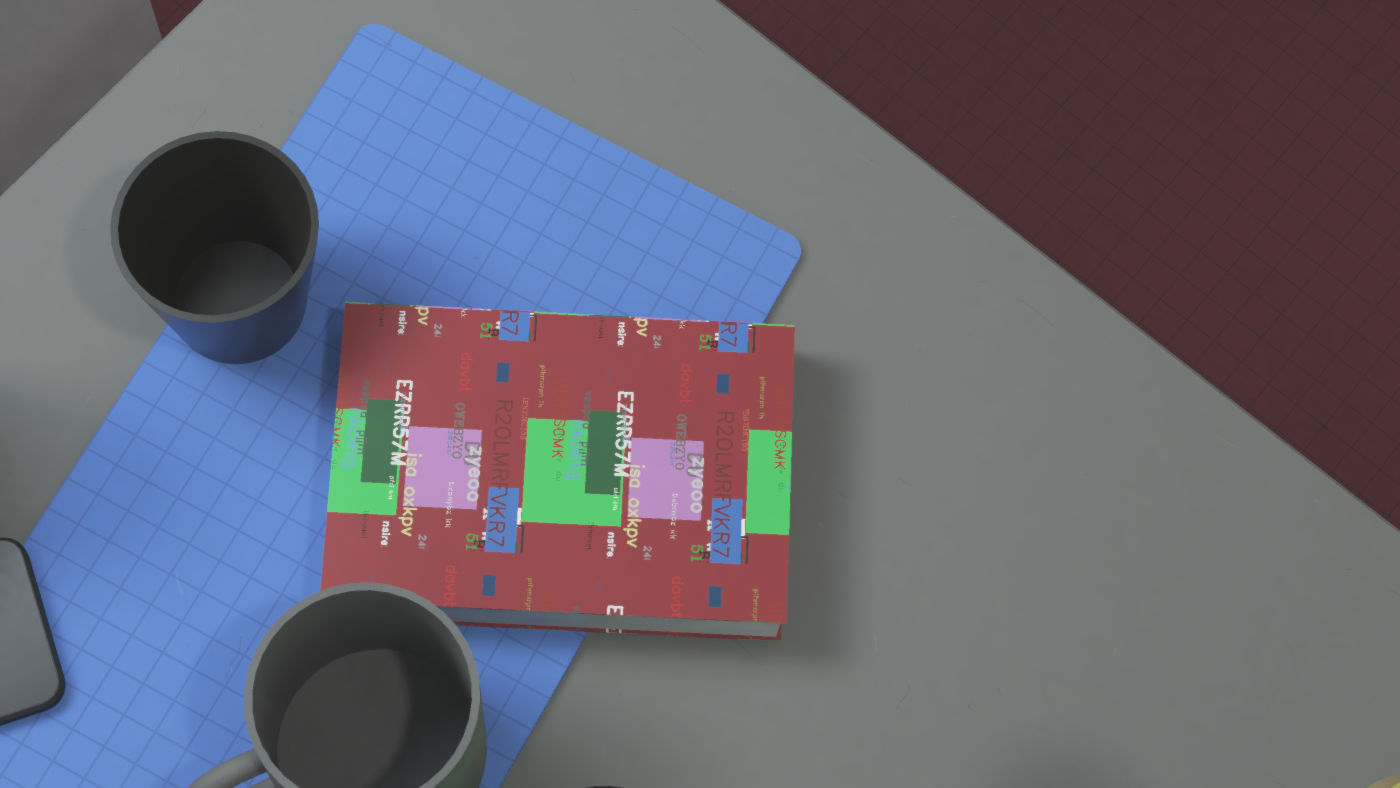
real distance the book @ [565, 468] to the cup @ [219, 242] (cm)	18.3
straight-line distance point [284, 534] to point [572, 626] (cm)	12.4
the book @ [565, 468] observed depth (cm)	108.1
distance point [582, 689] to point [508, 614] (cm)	4.4
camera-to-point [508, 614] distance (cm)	107.4
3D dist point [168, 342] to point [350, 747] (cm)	19.1
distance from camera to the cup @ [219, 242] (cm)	113.2
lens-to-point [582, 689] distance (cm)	108.5
